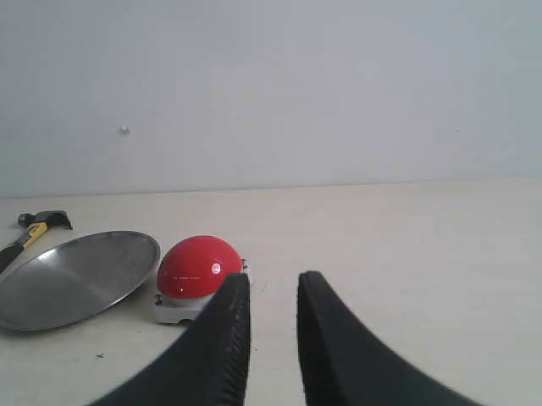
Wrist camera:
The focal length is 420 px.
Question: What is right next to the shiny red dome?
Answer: A round grey metal dish is next to the red dome.

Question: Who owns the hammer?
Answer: I can't tell from the photo.

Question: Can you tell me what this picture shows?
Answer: A pale tabletop against a plain wall holds a hammer, a grey metal dish and a red dome on a white base, with dark gripper fingers in the foreground.

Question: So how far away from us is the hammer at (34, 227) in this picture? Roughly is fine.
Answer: 68 cm from the camera.

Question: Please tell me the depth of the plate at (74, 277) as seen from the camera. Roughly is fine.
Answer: Roughly 54 cm from the viewpoint.

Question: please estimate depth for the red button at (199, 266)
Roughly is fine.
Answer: Maybe 42 cm.

